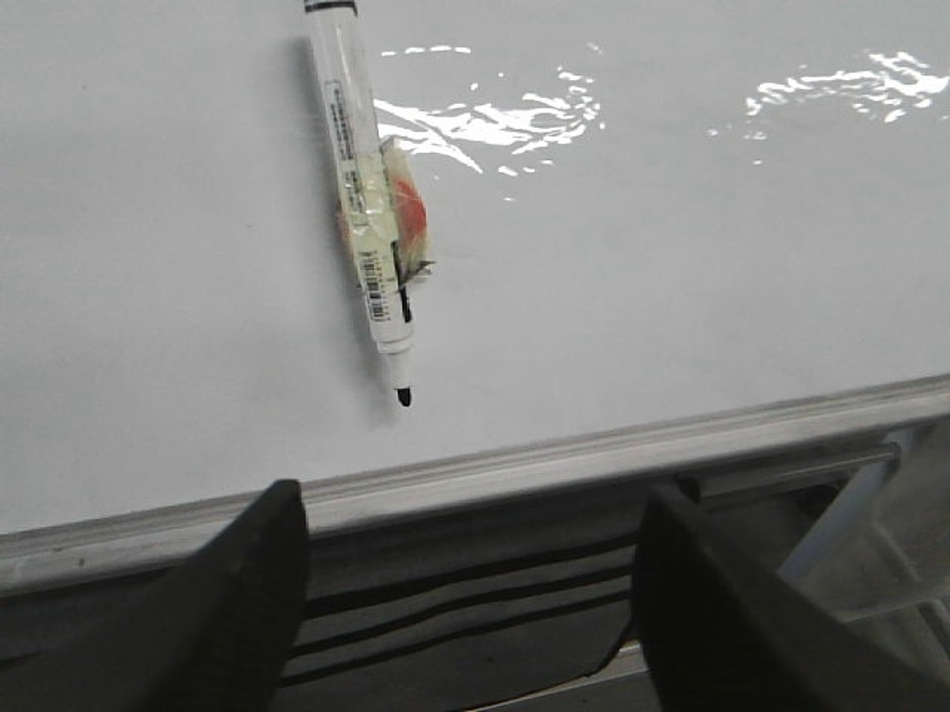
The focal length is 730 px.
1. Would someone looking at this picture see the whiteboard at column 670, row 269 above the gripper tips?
Yes.
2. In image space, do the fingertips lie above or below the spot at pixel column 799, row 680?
Above.
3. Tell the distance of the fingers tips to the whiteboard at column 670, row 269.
Roughly 19.3 centimetres.
